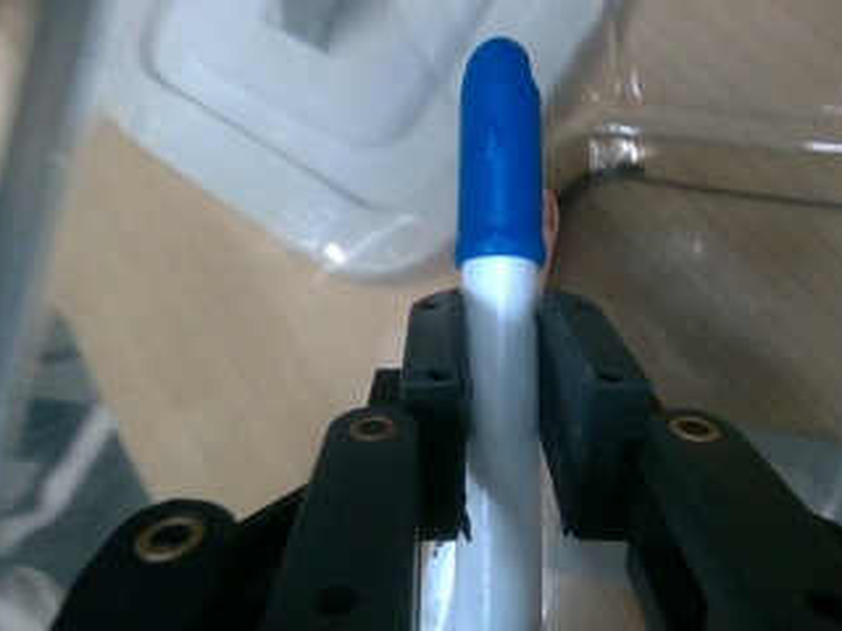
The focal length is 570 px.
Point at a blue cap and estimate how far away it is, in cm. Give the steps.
Position in the image: (498, 148)
Endpoints: (461, 152), (540, 152)
Apparent span = 540 − 461 = 79 px
Actual span ≈ 1.6 cm
Distance from the camera = focal length × actual span / apparent span = 570 × 1.6 / 79 = 11.5 cm
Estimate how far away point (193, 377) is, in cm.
20.0
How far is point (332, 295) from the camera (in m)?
0.186
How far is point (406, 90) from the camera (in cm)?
17.5
